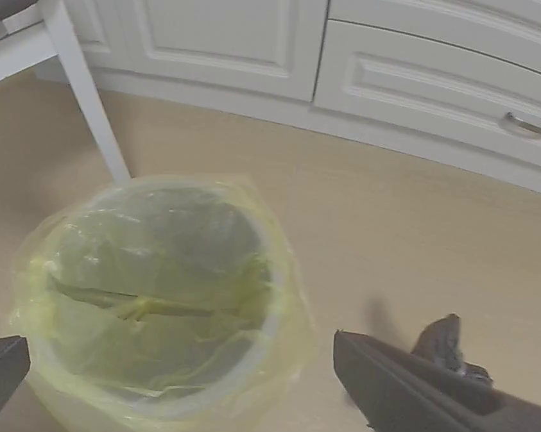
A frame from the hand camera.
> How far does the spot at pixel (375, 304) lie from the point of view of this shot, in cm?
53.7 cm
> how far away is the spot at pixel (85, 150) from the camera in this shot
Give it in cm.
64.5 cm
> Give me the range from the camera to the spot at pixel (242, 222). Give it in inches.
12.2 in
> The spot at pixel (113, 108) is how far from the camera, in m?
0.725 m
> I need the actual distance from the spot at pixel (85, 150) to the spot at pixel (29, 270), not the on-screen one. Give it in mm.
474 mm
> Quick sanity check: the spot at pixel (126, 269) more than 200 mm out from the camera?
Yes
